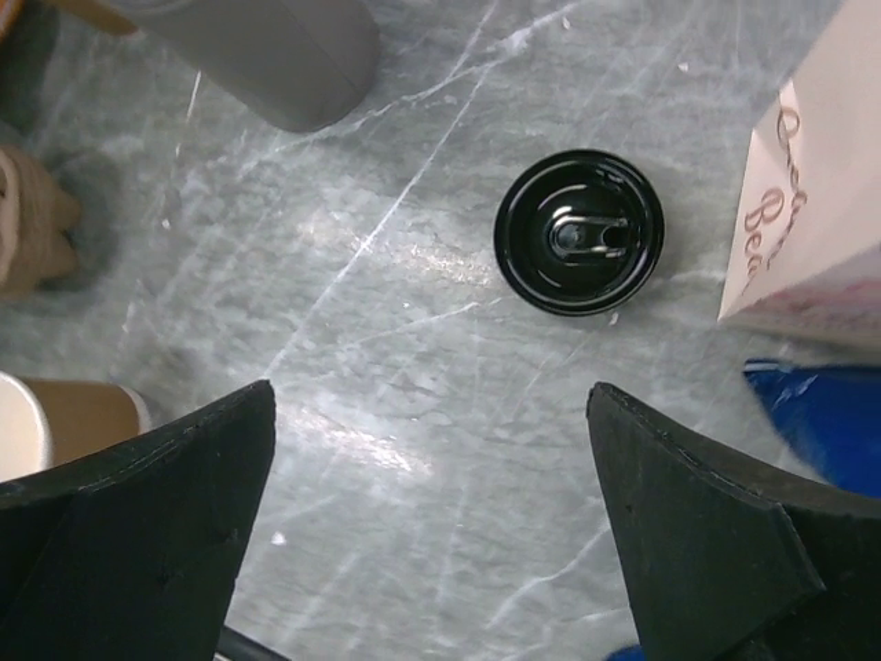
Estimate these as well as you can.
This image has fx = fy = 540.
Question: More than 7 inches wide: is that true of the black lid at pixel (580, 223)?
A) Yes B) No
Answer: B) No

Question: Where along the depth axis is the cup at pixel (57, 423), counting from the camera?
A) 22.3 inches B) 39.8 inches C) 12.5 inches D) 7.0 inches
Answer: C) 12.5 inches

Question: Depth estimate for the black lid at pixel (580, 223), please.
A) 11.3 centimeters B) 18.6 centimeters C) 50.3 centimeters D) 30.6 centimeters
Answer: D) 30.6 centimeters

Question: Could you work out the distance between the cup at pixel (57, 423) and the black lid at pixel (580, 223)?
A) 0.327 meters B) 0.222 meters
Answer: A) 0.327 meters

